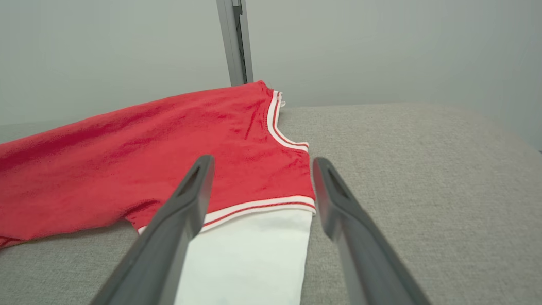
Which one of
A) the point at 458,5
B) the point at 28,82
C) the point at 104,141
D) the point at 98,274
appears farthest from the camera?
the point at 28,82

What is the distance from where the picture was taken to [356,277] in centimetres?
6.8

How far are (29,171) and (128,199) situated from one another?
146mm

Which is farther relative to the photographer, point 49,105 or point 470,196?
point 49,105

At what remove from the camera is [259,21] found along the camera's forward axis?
1.968 ft

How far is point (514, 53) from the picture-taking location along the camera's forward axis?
58.9 centimetres

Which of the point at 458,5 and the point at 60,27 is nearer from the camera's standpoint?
the point at 458,5

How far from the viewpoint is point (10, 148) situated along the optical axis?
25.5 cm

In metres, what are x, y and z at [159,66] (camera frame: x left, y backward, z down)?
(0.302, -0.672, -0.235)

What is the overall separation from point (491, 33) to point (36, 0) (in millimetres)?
1108

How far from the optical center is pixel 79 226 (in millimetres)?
216

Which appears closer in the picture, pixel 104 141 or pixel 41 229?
pixel 41 229

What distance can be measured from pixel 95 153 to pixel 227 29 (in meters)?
0.463

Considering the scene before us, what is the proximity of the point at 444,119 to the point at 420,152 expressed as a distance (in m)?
0.111

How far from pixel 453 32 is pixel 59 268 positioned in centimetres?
80.4

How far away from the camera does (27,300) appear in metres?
0.183

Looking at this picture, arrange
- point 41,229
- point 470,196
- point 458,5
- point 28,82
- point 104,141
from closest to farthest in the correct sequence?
point 41,229
point 470,196
point 104,141
point 458,5
point 28,82

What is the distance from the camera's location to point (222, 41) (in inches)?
24.74

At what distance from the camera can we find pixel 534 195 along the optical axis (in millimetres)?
241

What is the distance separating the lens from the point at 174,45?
63.8 centimetres

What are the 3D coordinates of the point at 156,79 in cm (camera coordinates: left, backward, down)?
(32.2, -69.4, -20.6)

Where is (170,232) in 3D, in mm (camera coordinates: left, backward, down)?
(28, -70, 22)

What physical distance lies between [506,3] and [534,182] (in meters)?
0.516
